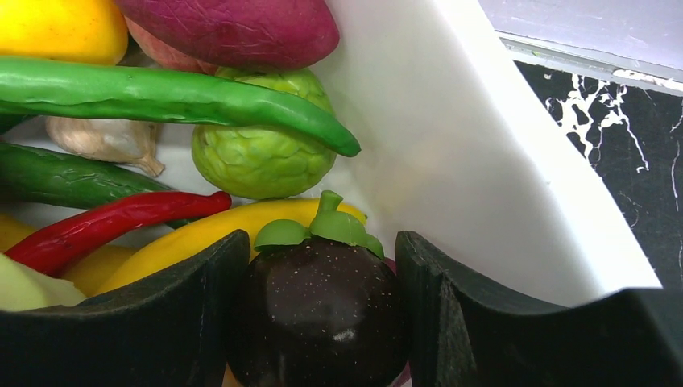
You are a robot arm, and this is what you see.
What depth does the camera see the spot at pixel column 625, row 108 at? 26.3 centimetres
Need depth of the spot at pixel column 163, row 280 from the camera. 8.7 centimetres
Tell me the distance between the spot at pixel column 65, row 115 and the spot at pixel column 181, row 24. 5.3 centimetres
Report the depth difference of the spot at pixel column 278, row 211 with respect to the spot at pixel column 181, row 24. 5.7 centimetres
